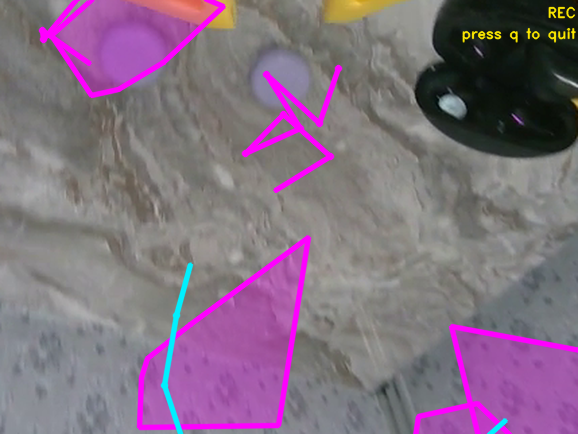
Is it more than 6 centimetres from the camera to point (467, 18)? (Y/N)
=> Y
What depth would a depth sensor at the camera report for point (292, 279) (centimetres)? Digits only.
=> 61.5
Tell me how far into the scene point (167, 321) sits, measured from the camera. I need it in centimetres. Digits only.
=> 62.7
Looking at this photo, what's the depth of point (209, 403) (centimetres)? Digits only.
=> 65.6
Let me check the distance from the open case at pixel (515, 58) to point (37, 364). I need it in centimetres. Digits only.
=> 56.2
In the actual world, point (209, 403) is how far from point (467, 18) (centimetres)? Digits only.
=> 60.9
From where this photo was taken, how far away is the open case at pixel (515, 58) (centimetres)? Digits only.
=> 14.0
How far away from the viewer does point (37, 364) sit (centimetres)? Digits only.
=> 55.3
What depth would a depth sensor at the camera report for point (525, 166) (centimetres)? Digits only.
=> 55.7
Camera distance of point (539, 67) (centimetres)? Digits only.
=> 13.4
